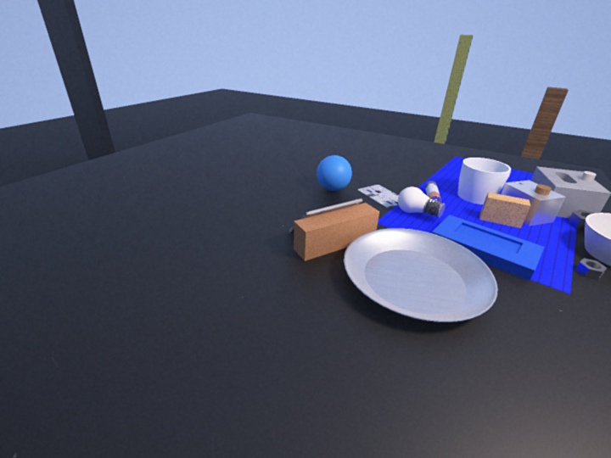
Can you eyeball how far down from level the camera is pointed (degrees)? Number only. 31
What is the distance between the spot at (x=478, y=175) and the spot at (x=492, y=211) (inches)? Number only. 3
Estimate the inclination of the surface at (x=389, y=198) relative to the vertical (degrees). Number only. 90
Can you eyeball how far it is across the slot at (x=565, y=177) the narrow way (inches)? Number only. 1
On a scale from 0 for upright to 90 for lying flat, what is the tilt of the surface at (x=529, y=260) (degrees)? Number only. 90
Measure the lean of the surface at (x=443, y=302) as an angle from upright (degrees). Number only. 90
